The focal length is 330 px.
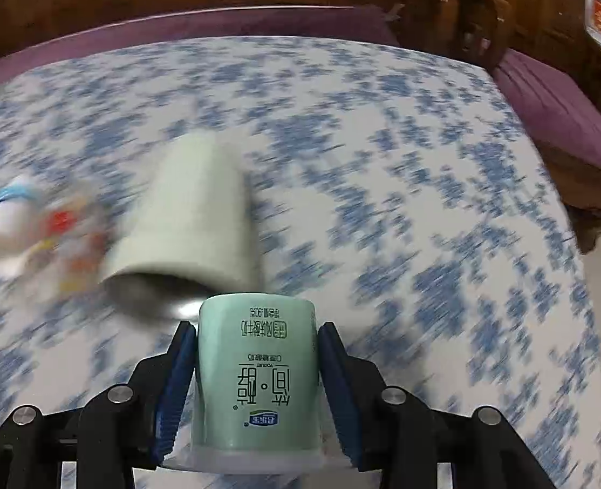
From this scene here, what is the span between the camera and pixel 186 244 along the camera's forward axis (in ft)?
0.519

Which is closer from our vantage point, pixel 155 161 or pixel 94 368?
pixel 94 368

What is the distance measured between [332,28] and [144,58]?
1.838 ft

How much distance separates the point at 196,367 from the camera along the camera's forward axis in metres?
0.107

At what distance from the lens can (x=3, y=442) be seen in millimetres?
42

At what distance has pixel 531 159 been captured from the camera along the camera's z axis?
0.350m

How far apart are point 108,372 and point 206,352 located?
0.495 feet

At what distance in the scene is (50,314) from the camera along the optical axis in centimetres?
21.5

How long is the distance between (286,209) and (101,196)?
0.185 m

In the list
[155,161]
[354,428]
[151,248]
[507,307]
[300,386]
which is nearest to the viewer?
[354,428]

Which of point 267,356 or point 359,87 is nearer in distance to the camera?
point 267,356

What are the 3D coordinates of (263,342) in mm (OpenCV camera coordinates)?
(-12, 32, 105)

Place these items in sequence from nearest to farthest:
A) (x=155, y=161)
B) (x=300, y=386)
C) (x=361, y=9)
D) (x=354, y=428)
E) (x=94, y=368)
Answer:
(x=354, y=428), (x=300, y=386), (x=94, y=368), (x=155, y=161), (x=361, y=9)

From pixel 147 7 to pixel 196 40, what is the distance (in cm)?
77.0

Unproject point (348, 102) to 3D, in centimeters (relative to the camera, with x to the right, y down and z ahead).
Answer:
(6.3, -17.2, 37.8)

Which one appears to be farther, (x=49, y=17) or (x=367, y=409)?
(x=49, y=17)

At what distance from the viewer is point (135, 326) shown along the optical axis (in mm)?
218

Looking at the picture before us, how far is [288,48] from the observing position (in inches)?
18.12

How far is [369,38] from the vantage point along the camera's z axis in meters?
0.759

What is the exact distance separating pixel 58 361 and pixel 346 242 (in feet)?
0.821

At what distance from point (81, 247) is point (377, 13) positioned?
41.88 inches

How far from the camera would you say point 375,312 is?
0.769 ft

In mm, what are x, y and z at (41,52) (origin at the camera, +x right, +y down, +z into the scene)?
(-999, -790, 853)
